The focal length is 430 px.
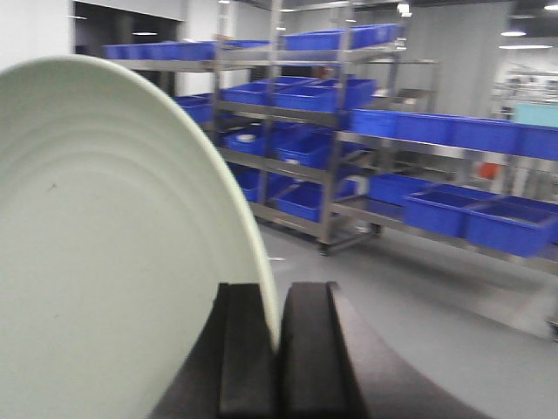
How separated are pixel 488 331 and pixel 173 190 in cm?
224.4

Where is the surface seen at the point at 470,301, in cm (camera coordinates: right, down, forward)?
(102.5, 56.9, 232.2)

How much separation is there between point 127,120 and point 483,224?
2.252 metres

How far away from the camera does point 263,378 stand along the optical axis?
0.080 meters

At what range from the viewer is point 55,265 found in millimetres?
190

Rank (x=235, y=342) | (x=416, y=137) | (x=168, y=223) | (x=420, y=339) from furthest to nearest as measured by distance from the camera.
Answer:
(x=416, y=137) → (x=420, y=339) → (x=168, y=223) → (x=235, y=342)

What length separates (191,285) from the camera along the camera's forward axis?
16.0 cm

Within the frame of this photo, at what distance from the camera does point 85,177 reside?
0.191 m

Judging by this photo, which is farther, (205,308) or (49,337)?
(49,337)

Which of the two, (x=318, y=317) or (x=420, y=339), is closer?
(x=318, y=317)

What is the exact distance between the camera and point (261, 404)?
7.4cm

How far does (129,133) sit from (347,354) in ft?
0.430

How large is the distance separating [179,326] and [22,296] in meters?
0.085

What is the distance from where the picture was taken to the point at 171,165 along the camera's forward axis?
0.531 ft

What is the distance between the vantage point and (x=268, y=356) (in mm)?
87

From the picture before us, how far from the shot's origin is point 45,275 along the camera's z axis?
191mm

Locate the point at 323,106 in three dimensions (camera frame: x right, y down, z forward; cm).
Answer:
(29.4, -58.4, 285.2)

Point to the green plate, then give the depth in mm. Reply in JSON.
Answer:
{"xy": [105, 263], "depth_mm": 182}
